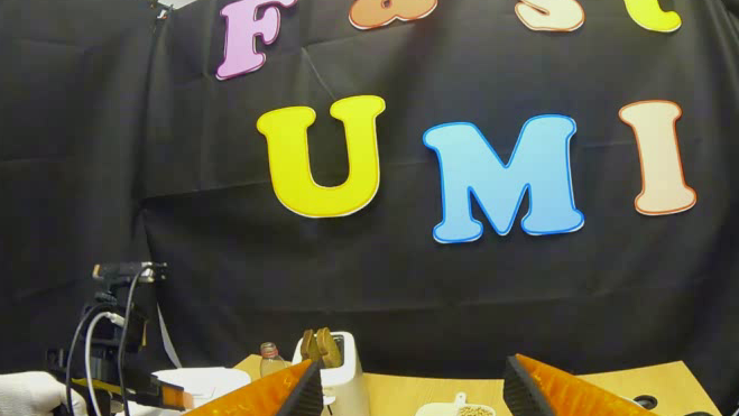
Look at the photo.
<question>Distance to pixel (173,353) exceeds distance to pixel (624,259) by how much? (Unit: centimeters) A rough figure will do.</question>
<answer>by 31 cm</answer>
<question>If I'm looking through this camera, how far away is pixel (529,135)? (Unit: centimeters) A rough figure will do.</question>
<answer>I'd estimate 72 cm.</answer>
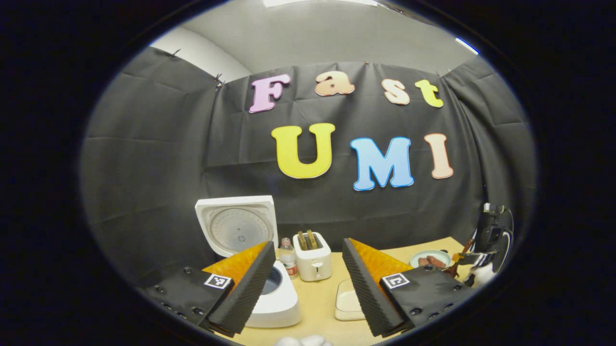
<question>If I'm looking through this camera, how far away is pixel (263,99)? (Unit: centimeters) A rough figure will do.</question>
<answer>I'd estimate 88 cm.</answer>
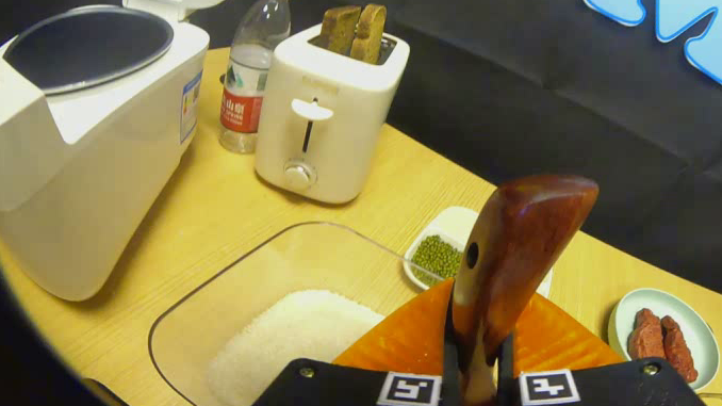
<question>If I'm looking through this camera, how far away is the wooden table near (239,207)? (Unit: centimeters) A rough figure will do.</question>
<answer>I'd estimate 33 cm.</answer>
